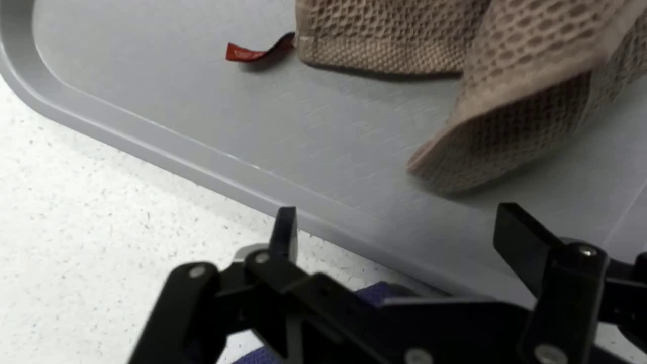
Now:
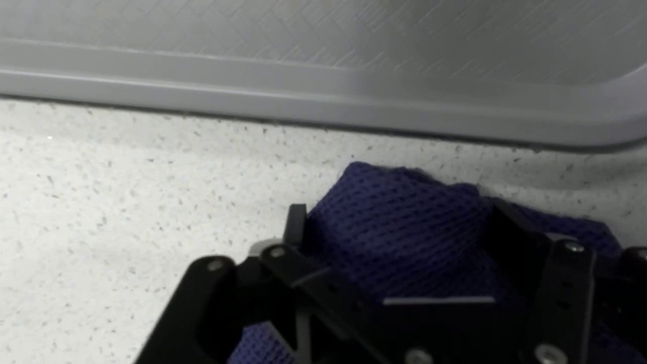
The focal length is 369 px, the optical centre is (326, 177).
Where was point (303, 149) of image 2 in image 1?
[331, 256]
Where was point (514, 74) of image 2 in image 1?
[478, 258]
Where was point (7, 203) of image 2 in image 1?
[109, 220]
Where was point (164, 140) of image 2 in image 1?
[240, 219]
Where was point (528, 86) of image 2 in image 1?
[484, 268]
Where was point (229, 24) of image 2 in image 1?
[313, 169]
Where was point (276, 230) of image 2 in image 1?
hidden
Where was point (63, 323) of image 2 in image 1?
[110, 313]
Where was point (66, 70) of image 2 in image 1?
[200, 164]
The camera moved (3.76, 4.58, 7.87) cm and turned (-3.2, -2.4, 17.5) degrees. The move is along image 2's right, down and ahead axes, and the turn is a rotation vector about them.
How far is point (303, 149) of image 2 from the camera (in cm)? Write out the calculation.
Same point in image 1: (331, 256)
Lens distortion: small
Corrected for the turn = (331, 256) rotated by (3.2, 2.4, -17.5) degrees = (366, 228)
Shift in y = 228 - 149 = 79 px
Pixels from centre = 228 - 177 = 51 px
Depth = (focal length * move down - pixels from centre * move ahead) / shift = (369 * 4.58 - 51 * 7.87) / 79 = (1690.02 - 401.37) / 79 = 1288.65 / 79 = 16.3 cm
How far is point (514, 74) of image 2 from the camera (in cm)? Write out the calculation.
Same point in image 1: (478, 258)
Lens distortion: small
Corrected for the turn = (478, 258) rotated by (3.2, 2.4, -17.5) degrees = (510, 186)
Shift in y = 186 - 74 = 112 px
Pixels from centre = 186 - 177 = 9 px
Depth = (focal length * move down - pixels from centre * move ahead) / shift = (369 * 4.58 - 9 * 7.87) / 112 = (1690.02 - 70.83) / 112 = 1619.19 / 112 = 14.5 cm
